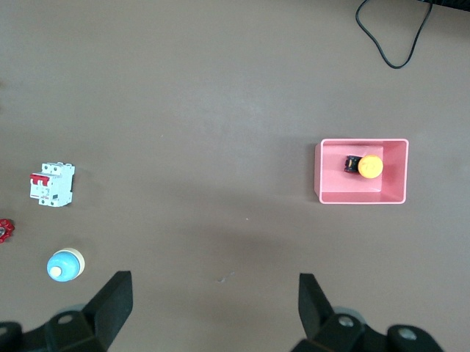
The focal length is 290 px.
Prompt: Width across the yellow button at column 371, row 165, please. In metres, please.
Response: 0.040 metres

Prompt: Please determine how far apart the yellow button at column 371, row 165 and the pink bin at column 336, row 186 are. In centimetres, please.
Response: 9.6 centimetres

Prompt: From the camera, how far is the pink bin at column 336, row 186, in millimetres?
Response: 542 millimetres

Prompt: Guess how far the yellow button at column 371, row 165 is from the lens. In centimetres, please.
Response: 45.8 centimetres

